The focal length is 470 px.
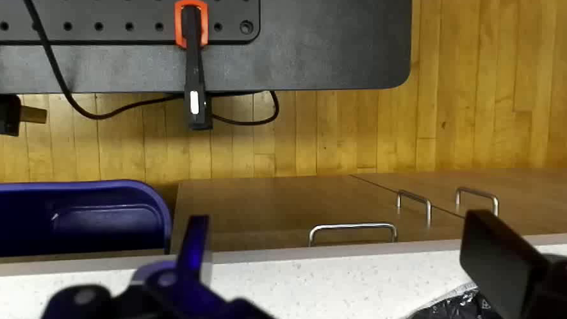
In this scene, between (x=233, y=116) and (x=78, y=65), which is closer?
(x=78, y=65)

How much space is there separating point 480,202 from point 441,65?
0.676 m

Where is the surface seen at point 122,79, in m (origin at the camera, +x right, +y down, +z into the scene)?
(-0.144, -0.072, 0.415)

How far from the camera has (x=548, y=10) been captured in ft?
4.825

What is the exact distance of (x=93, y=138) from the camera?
47.41 inches

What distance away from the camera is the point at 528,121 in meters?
1.475

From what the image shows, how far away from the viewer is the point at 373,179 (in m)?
1.188

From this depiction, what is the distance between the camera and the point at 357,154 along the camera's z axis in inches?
53.53

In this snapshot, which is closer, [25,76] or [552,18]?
[25,76]

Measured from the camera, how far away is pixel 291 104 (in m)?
1.309

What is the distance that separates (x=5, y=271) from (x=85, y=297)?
0.330 m

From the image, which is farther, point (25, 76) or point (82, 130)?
point (82, 130)

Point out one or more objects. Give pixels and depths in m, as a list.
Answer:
- packet (453, 315): 0.446 m

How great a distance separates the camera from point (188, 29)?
406 millimetres

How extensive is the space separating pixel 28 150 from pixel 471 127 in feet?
4.059

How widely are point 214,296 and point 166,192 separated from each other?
1.188 m

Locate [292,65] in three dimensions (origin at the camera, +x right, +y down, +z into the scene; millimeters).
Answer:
(8, -88, 446)

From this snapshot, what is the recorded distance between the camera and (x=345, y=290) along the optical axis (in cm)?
42.7
